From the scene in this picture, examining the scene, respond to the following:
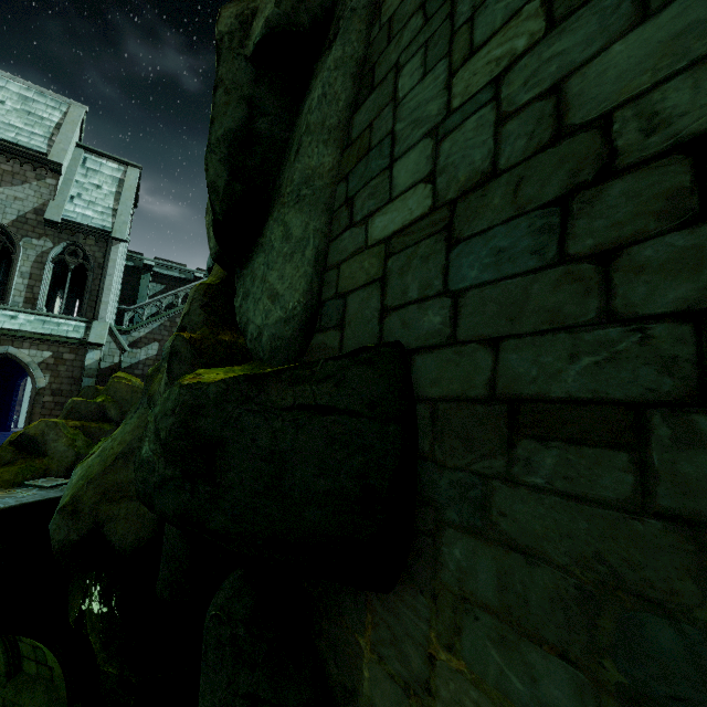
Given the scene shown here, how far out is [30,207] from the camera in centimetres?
1936

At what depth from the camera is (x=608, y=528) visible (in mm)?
1811

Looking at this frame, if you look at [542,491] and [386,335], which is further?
[386,335]

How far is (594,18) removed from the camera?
2264mm

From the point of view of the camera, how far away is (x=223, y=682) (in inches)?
151

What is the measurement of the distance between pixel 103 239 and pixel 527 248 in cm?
2539

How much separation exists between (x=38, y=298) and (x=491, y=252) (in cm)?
2452

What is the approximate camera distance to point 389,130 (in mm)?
4133

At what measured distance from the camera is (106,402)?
1725 cm

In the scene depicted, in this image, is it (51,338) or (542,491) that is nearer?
(542,491)

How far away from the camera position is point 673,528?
1.61m

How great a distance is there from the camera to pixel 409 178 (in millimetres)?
3674

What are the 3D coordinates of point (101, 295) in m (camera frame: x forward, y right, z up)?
(20.55, -14.67, 3.37)

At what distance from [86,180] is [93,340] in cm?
1057

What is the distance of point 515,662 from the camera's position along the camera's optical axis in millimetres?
2092

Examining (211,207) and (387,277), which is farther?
(211,207)

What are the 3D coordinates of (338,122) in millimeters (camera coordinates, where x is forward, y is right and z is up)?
(5180, -219, 3391)

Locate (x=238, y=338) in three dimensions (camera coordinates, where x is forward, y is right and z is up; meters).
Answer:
(8.77, -2.87, 0.37)

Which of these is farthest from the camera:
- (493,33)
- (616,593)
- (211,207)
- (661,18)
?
(211,207)

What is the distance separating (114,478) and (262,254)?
6629mm

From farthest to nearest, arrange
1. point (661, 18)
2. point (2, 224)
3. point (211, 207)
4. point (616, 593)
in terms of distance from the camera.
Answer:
point (2, 224), point (211, 207), point (661, 18), point (616, 593)

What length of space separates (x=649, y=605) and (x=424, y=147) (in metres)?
3.80

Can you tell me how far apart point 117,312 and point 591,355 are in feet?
91.7
